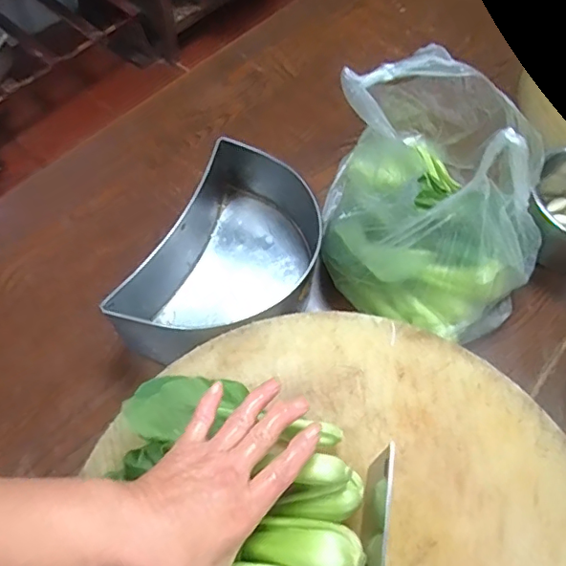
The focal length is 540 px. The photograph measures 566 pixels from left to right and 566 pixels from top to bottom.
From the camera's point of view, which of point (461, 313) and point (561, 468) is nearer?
point (561, 468)

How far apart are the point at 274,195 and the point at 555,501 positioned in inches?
15.76

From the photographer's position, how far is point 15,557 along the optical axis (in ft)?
0.868

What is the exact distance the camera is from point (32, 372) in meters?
0.535

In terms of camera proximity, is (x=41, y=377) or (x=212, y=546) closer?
(x=212, y=546)

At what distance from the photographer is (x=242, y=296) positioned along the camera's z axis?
0.574m

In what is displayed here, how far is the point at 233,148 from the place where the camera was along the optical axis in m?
0.602

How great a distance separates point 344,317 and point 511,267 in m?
0.160

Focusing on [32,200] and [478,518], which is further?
[32,200]

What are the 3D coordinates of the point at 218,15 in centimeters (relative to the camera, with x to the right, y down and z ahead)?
(-21.8, -90.5, 183.2)

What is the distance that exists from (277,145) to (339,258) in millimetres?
231

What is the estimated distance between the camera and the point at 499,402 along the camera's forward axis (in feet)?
1.447

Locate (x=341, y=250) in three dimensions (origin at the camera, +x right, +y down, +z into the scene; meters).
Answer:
(0.057, -0.031, 0.528)

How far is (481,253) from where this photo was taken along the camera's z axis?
477mm

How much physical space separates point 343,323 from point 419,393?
8.6 cm

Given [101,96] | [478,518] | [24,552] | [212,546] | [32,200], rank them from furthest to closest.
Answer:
[101,96] → [32,200] → [478,518] → [212,546] → [24,552]

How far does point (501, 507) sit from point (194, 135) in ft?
1.762

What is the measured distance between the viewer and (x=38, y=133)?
61.55 inches

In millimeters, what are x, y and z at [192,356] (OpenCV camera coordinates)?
(-76, 62, 458)

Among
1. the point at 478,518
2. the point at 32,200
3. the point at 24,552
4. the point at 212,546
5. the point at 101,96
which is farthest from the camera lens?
the point at 101,96

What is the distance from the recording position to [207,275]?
586 mm

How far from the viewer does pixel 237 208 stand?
62.6 cm

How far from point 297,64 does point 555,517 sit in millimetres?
636
